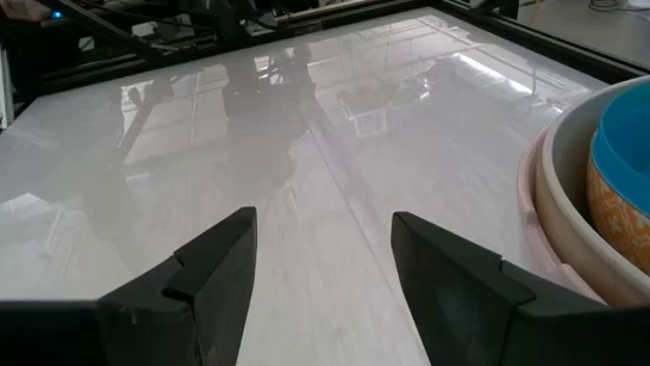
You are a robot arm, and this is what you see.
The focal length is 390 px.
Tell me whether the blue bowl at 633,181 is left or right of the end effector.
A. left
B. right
B
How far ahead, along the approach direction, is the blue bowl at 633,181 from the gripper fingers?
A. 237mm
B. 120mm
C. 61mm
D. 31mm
D
